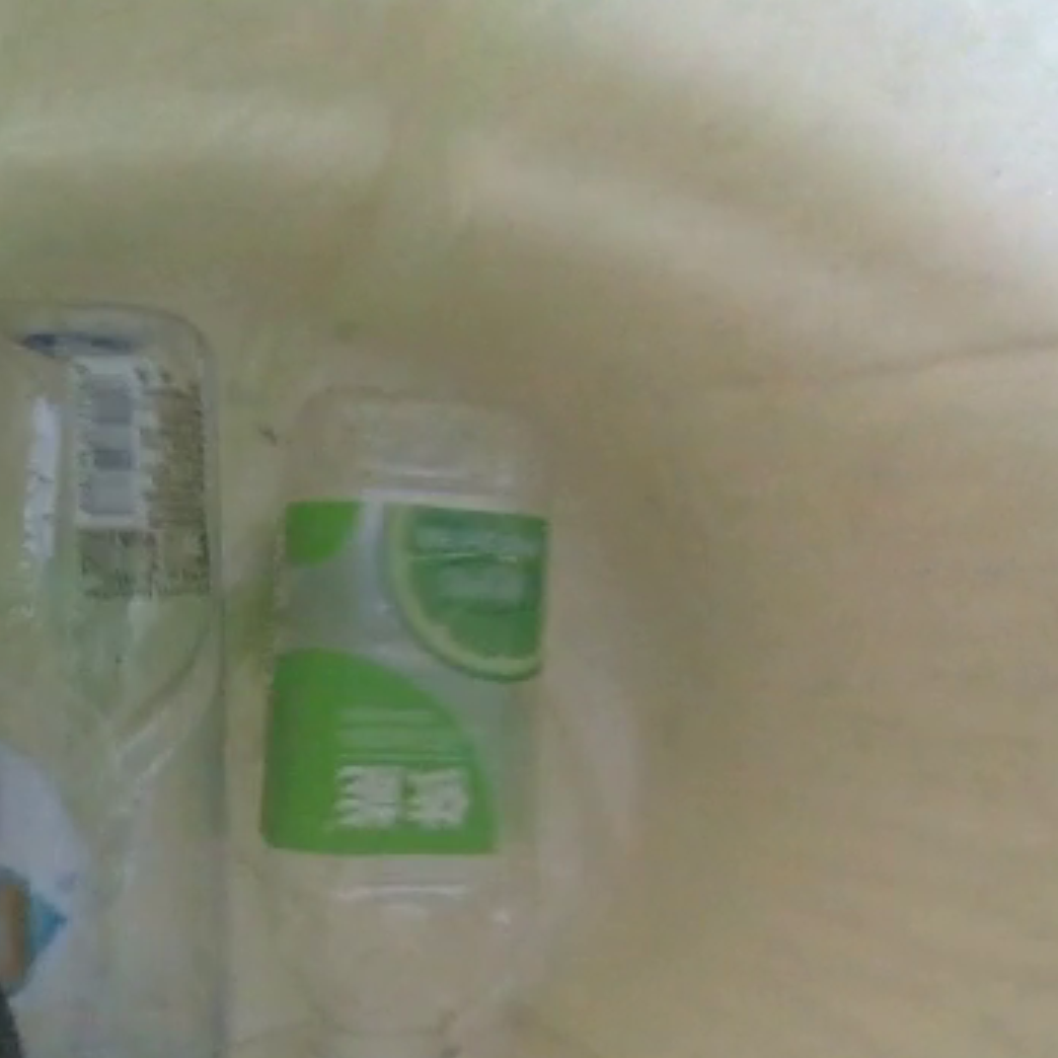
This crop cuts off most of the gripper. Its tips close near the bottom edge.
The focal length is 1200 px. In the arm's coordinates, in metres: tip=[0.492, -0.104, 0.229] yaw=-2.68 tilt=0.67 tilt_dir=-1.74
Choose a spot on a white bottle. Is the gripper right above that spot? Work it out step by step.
White bottle: at (399, 798)
Spot straight below the gripper: (198, 805)
Offset right in the picture ≈ 0.034 m
Offset up in the picture ≈ 0.004 m
Picture right, in the arm's axes = (cos(yaw), sin(yaw)) = (cos(-2.68), sin(-2.68)) = (-0.895, -0.445)
Picture up, in the arm's axes = (-sin(yaw), cos(yaw)) = (0.445, -0.895)
Move = offset right × picture right + offset up × picture up = 0.034 × (-0.895, -0.445) + 0.004 × (0.445, -0.895) = (-0.029, -0.019) m
Goal = tip + move = (0.492, -0.104) + (-0.029, -0.019) = (0.463, -0.123) m
Distance to move = √((-0.029)² + (-0.019)²) = 0.035 m
Lined up (within 0.02 m)? 0.035 ≥ 0.02, so no
